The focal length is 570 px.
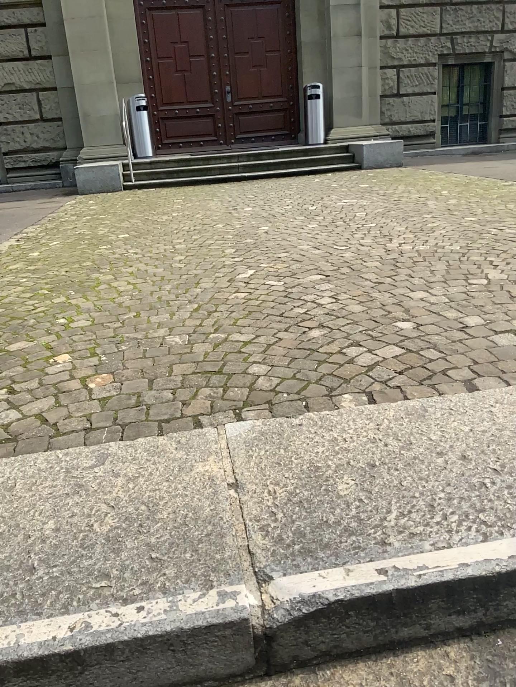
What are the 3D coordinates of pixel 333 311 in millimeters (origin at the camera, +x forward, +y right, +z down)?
(2520, 337, -109)

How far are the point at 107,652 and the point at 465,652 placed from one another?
2.14ft

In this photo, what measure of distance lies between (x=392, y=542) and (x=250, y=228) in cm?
361

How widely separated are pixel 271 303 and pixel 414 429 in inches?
50.4

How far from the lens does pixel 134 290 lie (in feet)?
10.2

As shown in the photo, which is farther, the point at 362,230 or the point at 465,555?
the point at 362,230

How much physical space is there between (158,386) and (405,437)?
0.86 m

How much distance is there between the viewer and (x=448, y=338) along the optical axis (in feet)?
7.00

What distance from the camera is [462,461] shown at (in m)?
1.37

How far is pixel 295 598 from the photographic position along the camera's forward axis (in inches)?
41.3

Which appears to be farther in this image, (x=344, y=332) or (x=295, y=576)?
(x=344, y=332)

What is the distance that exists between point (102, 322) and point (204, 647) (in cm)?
183

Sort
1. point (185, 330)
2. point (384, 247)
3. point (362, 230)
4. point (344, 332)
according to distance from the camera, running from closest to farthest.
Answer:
point (344, 332) < point (185, 330) < point (384, 247) < point (362, 230)

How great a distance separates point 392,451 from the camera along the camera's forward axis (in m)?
1.43

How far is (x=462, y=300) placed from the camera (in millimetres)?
2496

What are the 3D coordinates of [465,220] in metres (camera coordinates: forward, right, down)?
(4.09, 1.49, -0.83)

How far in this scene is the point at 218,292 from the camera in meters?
2.93

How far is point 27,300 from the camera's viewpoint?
3.02 m

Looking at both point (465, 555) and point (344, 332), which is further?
point (344, 332)

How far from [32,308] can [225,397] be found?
1.52m

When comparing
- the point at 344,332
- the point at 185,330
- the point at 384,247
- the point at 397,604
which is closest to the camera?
the point at 397,604

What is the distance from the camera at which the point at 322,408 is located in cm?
171

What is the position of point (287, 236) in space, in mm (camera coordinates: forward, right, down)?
(4051, 218, -709)
